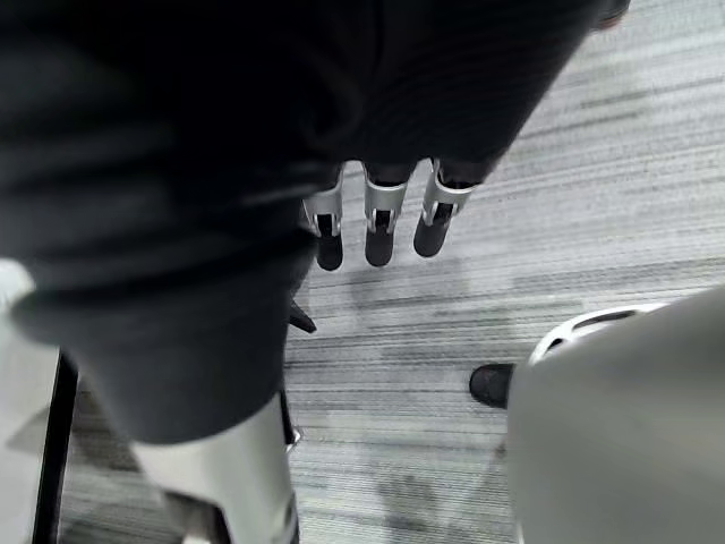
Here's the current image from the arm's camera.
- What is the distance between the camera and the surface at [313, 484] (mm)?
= 612
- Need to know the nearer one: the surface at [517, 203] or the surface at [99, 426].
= surface at [517, 203]
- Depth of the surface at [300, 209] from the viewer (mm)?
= 61
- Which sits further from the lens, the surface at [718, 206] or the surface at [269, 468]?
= surface at [718, 206]
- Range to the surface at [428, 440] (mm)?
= 559
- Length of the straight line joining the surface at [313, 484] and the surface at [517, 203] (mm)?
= 601
